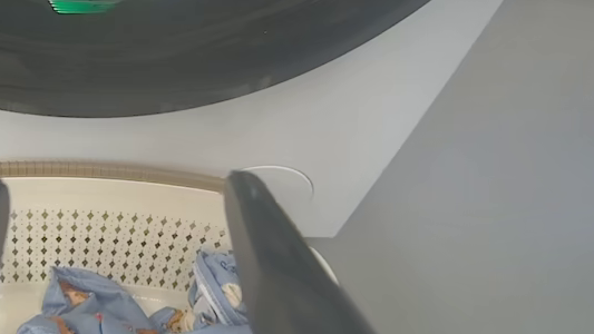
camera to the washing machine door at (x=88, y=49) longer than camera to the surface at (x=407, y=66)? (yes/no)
No.
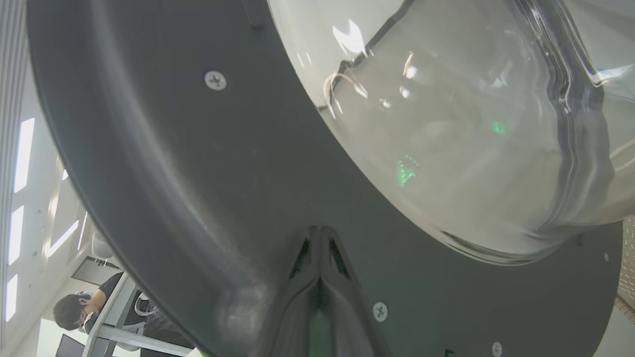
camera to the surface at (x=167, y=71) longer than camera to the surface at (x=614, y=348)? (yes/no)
No.
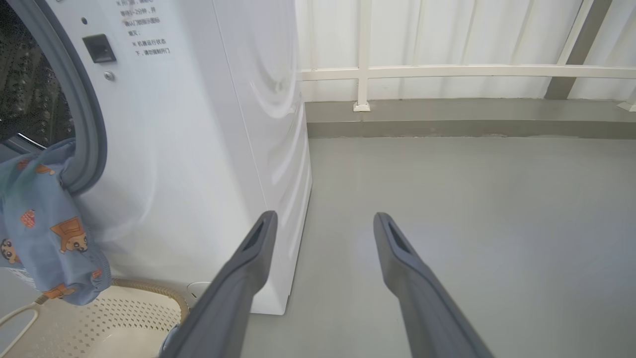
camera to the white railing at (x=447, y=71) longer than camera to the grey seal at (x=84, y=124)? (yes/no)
Yes.
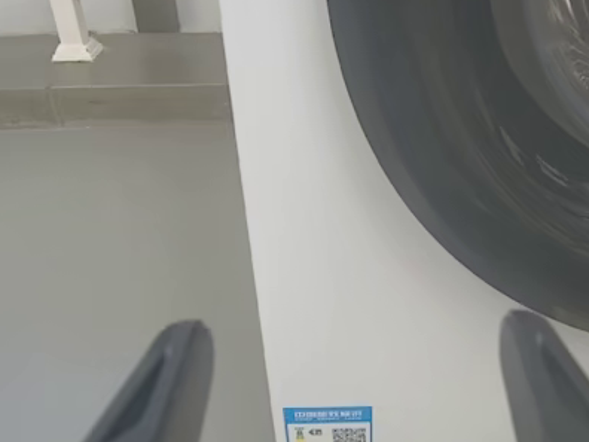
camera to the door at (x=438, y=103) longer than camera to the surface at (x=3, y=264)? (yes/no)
No.
